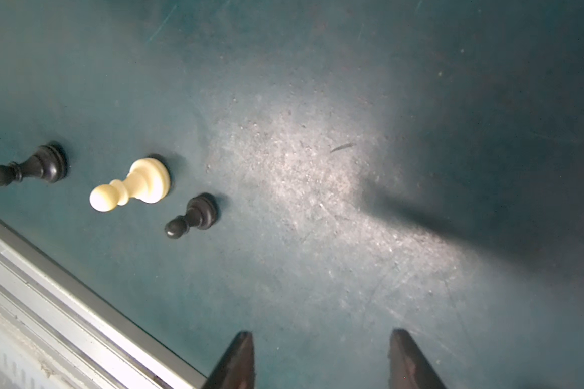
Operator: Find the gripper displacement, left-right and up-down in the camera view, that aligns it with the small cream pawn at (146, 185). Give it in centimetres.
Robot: 8.2 centimeters left, 0.5 centimeters up
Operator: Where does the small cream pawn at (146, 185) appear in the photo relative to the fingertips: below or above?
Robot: above
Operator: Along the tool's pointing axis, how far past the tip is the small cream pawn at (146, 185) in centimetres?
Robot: ~8.1 centimeters
